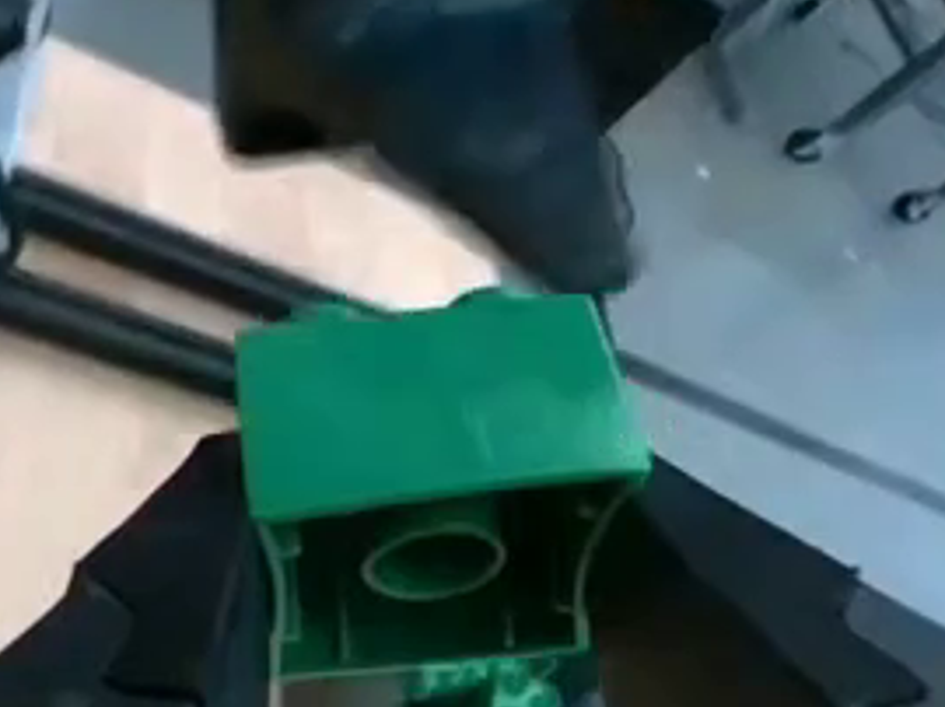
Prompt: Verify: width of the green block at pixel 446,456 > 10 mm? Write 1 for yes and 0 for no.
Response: 1

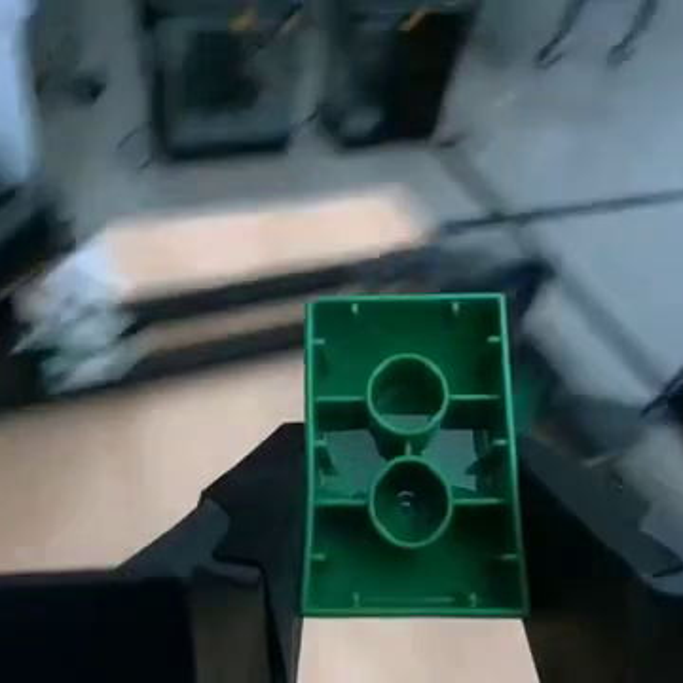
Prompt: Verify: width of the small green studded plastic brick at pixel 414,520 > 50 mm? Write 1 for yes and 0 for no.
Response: 0

